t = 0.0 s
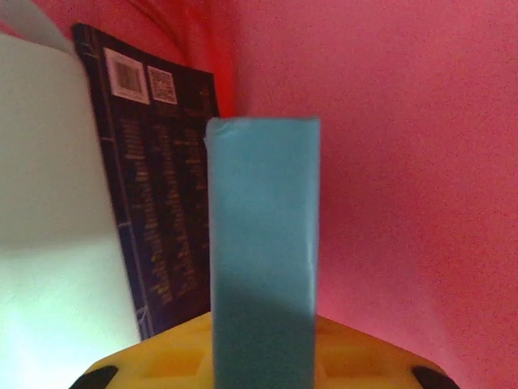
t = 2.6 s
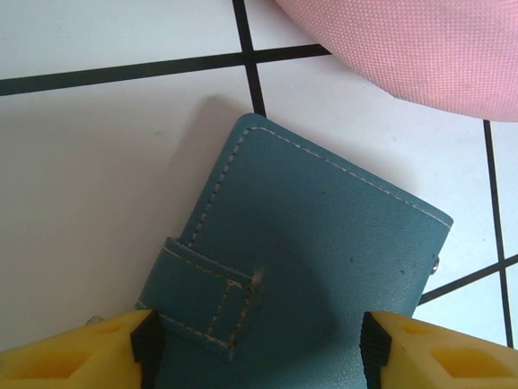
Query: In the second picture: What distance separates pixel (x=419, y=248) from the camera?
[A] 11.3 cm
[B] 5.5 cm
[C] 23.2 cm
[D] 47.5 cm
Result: [A] 11.3 cm
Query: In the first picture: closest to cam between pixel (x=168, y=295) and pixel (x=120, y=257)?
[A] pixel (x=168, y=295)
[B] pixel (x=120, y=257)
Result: [B] pixel (x=120, y=257)
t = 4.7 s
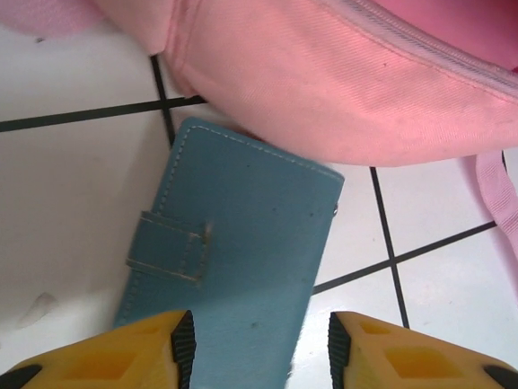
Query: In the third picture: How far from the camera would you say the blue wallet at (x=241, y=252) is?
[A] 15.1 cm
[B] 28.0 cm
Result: [A] 15.1 cm
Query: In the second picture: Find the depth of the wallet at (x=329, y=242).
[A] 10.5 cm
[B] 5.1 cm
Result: [A] 10.5 cm
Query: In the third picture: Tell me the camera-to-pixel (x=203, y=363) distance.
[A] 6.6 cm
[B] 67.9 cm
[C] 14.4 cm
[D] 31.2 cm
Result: [C] 14.4 cm
